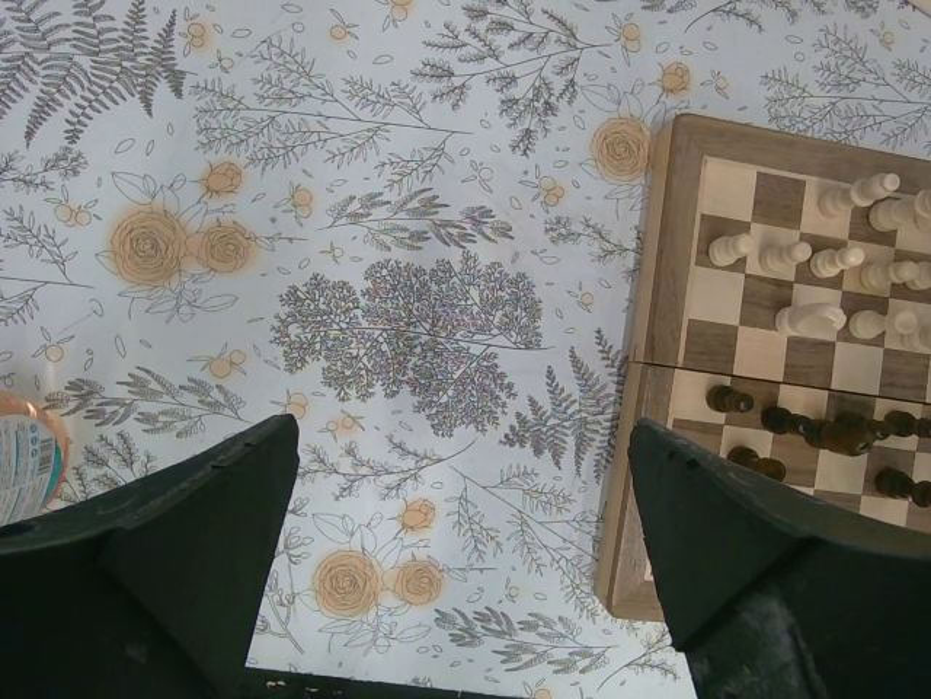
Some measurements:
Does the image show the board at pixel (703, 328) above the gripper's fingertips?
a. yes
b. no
a
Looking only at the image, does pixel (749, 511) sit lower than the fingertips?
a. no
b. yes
b
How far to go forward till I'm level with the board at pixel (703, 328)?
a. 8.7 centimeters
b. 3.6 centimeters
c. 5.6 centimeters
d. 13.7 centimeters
d
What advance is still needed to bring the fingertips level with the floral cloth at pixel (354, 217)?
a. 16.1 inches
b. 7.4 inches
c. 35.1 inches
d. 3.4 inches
b
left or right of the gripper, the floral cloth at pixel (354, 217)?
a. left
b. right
a
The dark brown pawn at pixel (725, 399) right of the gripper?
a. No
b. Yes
b
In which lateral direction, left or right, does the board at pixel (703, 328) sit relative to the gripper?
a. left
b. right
b
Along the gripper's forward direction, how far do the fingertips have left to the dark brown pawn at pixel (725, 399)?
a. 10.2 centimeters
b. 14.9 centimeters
a
